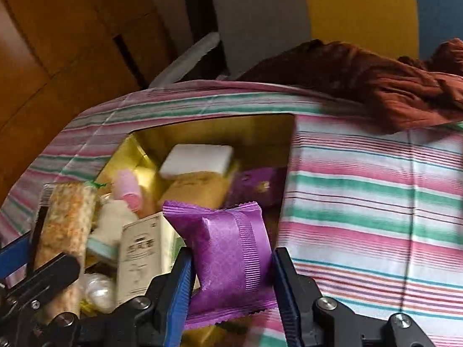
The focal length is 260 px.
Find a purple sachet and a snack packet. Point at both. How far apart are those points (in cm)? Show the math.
Purple sachet: at (228, 253), depth ≈ 10.8 cm
Snack packet: at (66, 228), depth ≈ 13.1 cm
Gap in the image plane ≈ 9.8 cm
Depth gap = 13.1 − 10.8 = 2.3 cm
Straight-line distance = √(gap in the image plane² + depth gap²) = √(9.8² + 2.3²) = 10.1 cm
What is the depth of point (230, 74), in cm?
104.1
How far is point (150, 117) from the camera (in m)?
0.541
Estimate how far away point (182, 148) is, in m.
0.379
